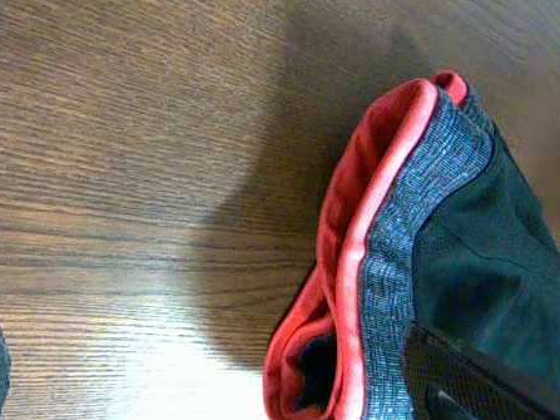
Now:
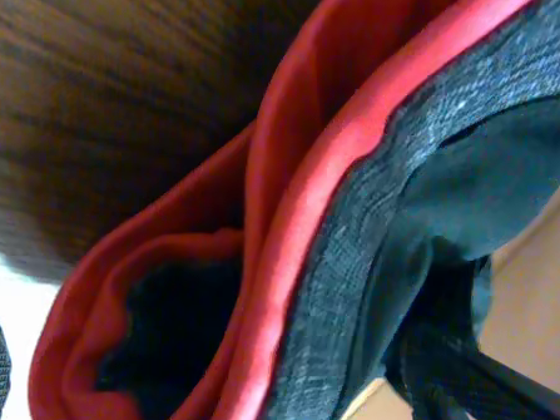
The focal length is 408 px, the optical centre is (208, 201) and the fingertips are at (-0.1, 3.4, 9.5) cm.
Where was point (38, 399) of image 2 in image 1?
out of view
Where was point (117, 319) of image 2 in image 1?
[296, 376]
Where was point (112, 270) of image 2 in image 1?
[284, 352]
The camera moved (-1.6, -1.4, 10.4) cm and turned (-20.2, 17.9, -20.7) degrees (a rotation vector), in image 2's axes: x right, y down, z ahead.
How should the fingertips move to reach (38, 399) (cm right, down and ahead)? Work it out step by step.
In image 1: out of view, so can't triangulate
Estimated depth ≈ 8.1 cm
Right of the camera = (x - centre x) * depth / focal length = (38 - 208) * 8.1 / 408 = -3.4 cm
Down from the camera = (y - centre y) * depth / focal length = (399 - 201) * 8.1 / 408 = 3.9 cm
Offset = (right, down, depth) - fingertips = (-3.4, 3.9, 8.1) - (-0.1, 3.4, 9.5) = (-3.3, 0.5, -1.4) cm
If I closed now, would that point be between the fingertips? maybe
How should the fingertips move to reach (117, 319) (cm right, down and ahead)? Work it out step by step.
In image 1: (296, 376)
Lens distortion: small
With the camera's turn undone = (296, 376) rotated by (20.2, -17.9, 20.7) degrees = (129, 220)
Parallax in y = 220 - 319 = -99 px
Pixels from centre = 220 - 201 = 19 px
Depth = (focal length * move down - pixels from centre * move ahead) / parallax = (408 * (-1.4) - 19 * 10.4) / (-99) = (-571.2 - 197.6) / (-99) = -768.8 / (-99) = 7.8 cm
Right of the camera = (x - centre x) * depth / focal length = (117 - 208) * 7.8 / 408 = -1.7 cm
Down from the camera = (y - centre y) * depth / focal length = (319 - 201) * 7.8 / 408 = 2.3 cm
Offset = (right, down, depth) - fingertips = (-1.7, 2.3, 7.8) - (-0.1, 3.4, 9.5) = (-1.6, -1.1, -1.7) cm
If I closed now, would that point be between the fingertips? maybe
